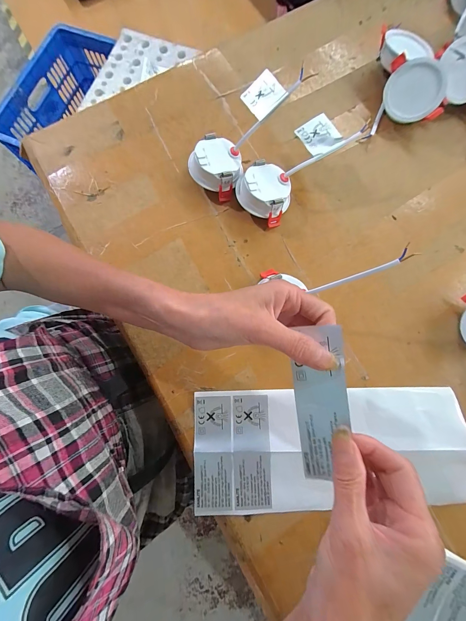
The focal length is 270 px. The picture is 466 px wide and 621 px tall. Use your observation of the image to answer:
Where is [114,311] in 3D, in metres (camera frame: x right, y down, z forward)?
(-0.107, 0.000, 0.240)

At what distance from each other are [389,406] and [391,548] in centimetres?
17.2

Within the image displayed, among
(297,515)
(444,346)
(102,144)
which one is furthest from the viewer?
(102,144)

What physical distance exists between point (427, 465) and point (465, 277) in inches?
9.08

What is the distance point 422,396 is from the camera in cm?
30.6

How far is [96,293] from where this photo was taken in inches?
9.22

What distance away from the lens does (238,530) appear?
0.924 ft

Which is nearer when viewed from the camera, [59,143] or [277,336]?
[277,336]

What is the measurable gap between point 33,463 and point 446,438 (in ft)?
1.242

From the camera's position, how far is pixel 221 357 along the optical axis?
0.317 metres

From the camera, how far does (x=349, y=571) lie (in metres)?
0.151

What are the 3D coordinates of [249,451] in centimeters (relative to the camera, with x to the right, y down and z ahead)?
(1.8, 15.4, 29.1)

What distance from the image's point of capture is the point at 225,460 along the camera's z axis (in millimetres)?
292

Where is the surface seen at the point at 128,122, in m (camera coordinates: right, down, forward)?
(-0.152, -0.273, 0.386)

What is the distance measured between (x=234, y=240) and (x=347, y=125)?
243 millimetres

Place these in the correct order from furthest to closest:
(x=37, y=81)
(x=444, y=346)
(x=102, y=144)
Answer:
(x=37, y=81) > (x=102, y=144) > (x=444, y=346)

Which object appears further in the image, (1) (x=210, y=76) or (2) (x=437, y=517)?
(1) (x=210, y=76)

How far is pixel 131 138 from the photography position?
1.254ft

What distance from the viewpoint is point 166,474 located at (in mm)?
370

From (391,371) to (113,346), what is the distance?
350mm

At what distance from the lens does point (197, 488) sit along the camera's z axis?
290 millimetres

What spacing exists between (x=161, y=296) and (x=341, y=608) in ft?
0.708
